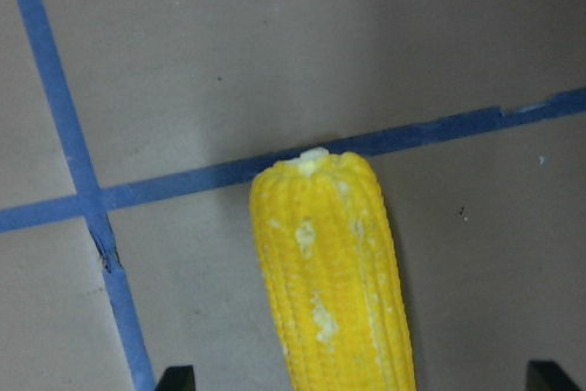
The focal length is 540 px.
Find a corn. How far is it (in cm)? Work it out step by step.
Pixel: (323, 235)
Endpoints: (275, 325), (400, 297)
Size in the image = sqrt((400 - 275)^2 + (325 - 297)^2) = 128 px
Actual size ≈ 4.7 cm
Depth = focal length * actual size / size in the image = 540 * 4.7 / 128 = 19.8 cm
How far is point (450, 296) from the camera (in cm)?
23.8
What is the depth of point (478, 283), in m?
0.237
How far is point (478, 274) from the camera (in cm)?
23.6
